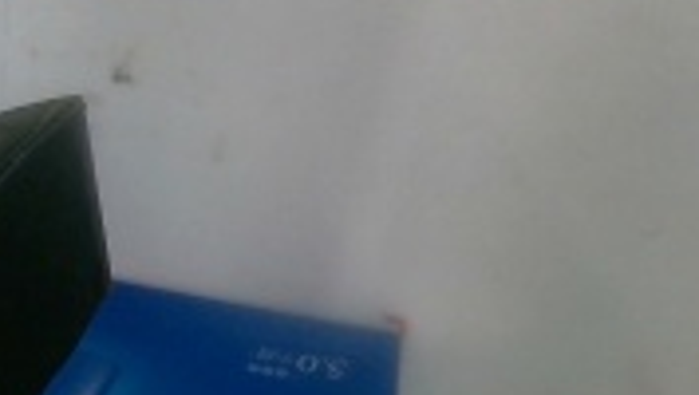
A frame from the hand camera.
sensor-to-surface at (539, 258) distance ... 32.0 cm
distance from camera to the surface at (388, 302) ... 33.4 cm
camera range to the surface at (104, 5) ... 29.1 cm
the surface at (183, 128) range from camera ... 30.8 cm
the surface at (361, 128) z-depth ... 30.3 cm
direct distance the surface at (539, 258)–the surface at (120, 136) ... 15.8 cm
